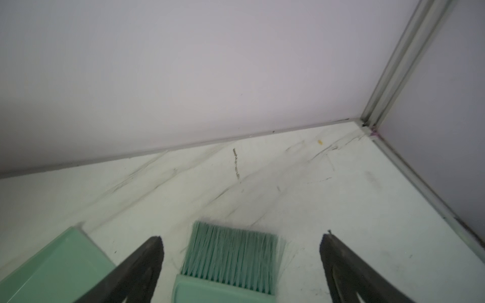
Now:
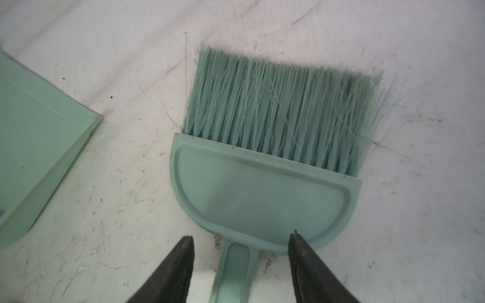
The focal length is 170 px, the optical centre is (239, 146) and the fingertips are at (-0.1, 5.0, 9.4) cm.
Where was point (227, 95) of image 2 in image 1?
[207, 248]
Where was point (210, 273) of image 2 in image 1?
out of view
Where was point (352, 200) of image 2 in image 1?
out of view
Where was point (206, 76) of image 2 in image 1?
[196, 237]
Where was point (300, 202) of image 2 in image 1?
out of view
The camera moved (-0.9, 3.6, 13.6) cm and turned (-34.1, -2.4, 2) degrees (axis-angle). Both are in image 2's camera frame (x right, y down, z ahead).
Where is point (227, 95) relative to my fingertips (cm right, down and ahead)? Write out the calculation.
Same point in image 1: (207, 248)
Lens distortion: small, but non-square pixels can throw off triangulation
Estimated depth: about 12.3 cm
Right of the camera: about -0.9 cm
Down from the camera: about -3.5 cm
Offset = (right, down, depth) - fingertips = (-0.9, -3.5, 12.3) - (-0.1, 5.0, 9.4) = (-0.8, -8.5, 2.9) cm
If I closed now, would that point be between the fingertips? no
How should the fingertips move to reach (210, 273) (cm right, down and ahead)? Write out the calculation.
Same point in image 1: out of view, so can't triangulate
Estimated depth: about 11.0 cm
Right of the camera: about -1.9 cm
Down from the camera: about 7.7 cm
Offset = (right, down, depth) - fingertips = (-1.9, 7.7, 11.0) - (-0.1, 5.0, 9.4) = (-1.8, 2.7, 1.6) cm
If I closed now, would that point be between the fingertips? no
